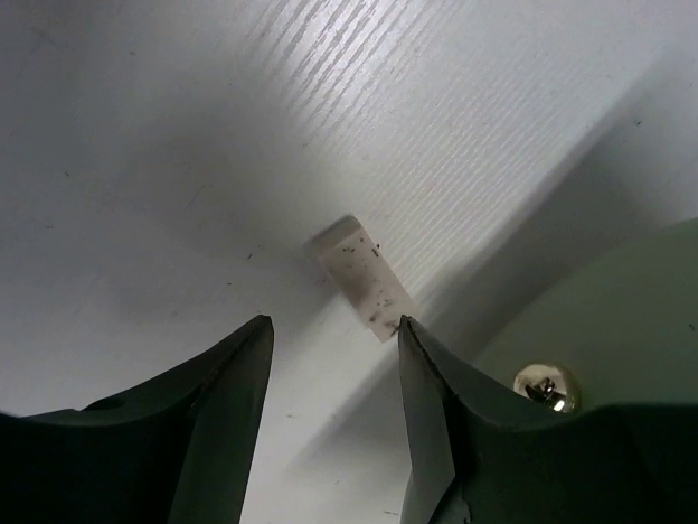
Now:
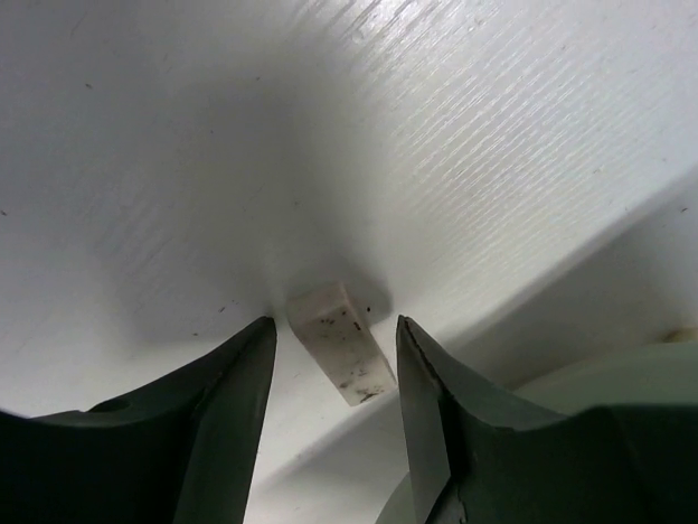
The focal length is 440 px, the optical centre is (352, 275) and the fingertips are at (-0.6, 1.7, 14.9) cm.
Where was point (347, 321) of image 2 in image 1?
[366, 248]
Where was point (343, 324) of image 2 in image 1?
[363, 251]
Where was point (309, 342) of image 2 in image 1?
[334, 273]
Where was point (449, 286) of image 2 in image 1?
[446, 216]
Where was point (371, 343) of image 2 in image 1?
[390, 269]
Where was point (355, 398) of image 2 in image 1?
[384, 332]
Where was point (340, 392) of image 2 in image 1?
[370, 327]
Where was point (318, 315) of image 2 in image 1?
[339, 244]
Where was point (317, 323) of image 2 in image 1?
[339, 252]
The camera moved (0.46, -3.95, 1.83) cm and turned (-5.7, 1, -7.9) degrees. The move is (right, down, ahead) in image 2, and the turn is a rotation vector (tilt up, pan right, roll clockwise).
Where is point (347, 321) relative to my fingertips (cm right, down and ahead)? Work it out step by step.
Same point in image 1: (366, 248)
Lens distortion: small
With the camera's turn undone = (366, 248) rotated by (5.7, -1, 7.9) degrees = (365, 205)
Shift in y = 205 - 321 = -116 px
Pixels from centre = 205 - 275 = -70 px
Depth = (focal length × move down - pixels from centre × move ahead) / shift = (440 × (-3.95) - (-70) × 1.83) / (-116) = (-1738 - (-128.1)) / (-116) = -1609.9 / (-116) = 13.9 cm
Right of the camera = (x - centre x) × depth / focal length = (347 - 352) × 13.9 / 440 = -0.2 cm
Down from the camera = (y - centre y) × depth / focal length = (321 - 275) × 13.9 / 440 = 1.5 cm
Offset = (right, down, depth) - fingertips = (-0.2, 1.5, 13.9) - (-0.6, 1.7, 14.9) = (0.4, -0.2, -1.0) cm
Is that point where the fingertips would close? yes
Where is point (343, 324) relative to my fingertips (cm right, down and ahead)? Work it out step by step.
Same point in image 1: (363, 251)
Lens distortion: small
With the camera's turn undone = (363, 251) rotated by (5.7, -1, 7.9) degrees = (362, 208)
Shift in y = 208 - 324 = -116 px
Pixels from centre = 208 - 275 = -67 px
Depth = (focal length × move down - pixels from centre × move ahead) / shift = (440 × (-3.95) - (-67) × 1.83) / (-116) = (-1738 - (-122.61)) / (-116) = -1615.39 / (-116) = 13.9 cm
Right of the camera = (x - centre x) × depth / focal length = (343 - 352) × 13.9 / 440 = -0.3 cm
Down from the camera = (y - centre y) × depth / focal length = (324 - 275) × 13.9 / 440 = 1.5 cm
Offset = (right, down, depth) - fingertips = (-0.3, 1.5, 13.9) - (-0.6, 1.7, 14.9) = (0.3, -0.2, -1.0) cm
Is that point where the fingertips would close? yes
